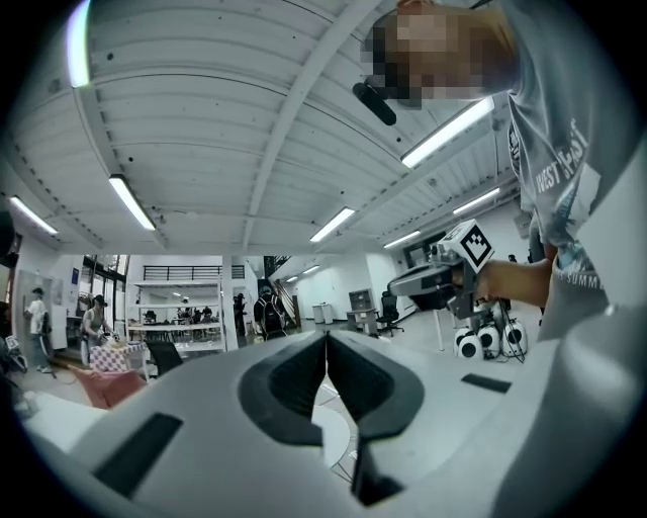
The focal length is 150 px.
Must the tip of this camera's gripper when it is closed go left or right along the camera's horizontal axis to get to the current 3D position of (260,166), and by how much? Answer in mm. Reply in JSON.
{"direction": "left", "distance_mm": 739}

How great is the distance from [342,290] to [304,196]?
3407 mm

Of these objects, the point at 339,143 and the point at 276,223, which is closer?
the point at 339,143

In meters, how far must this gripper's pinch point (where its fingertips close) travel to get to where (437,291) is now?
0.202

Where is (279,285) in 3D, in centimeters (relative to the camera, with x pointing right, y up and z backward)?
(-150.3, -93.5, -494.7)

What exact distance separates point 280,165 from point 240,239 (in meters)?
2.195

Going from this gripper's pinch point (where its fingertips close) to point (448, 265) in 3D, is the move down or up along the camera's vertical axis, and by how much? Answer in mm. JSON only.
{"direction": "up", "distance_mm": 41}

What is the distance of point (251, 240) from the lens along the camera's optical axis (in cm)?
325.5

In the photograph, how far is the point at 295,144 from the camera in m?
1.338

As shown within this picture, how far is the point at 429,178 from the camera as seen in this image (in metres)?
2.116

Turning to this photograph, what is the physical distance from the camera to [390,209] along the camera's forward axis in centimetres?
302.6

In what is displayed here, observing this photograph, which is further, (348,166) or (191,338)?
(191,338)

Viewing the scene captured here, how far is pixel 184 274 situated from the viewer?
5638 millimetres

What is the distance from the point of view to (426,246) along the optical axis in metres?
4.329

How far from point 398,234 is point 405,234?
39.9 centimetres

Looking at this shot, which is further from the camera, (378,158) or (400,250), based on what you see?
(400,250)

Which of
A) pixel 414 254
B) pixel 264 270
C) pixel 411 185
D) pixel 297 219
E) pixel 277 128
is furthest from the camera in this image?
pixel 264 270

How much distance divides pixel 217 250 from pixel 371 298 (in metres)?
3.967

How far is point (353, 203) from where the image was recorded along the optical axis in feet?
8.528

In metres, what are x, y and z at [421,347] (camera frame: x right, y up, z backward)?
(1.670, -1.551, -2.154)

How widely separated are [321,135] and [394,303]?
3.709 m

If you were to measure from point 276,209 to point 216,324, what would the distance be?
7.533ft

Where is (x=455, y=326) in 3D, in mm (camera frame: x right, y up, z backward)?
(2663, -1392, -2379)

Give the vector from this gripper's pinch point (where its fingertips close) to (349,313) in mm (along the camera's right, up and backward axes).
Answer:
(723, -1570, -4186)

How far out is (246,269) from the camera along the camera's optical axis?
5.166m

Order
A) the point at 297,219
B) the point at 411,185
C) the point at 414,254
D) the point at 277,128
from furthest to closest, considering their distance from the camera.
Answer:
the point at 414,254
the point at 297,219
the point at 411,185
the point at 277,128

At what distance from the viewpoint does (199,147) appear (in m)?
1.042
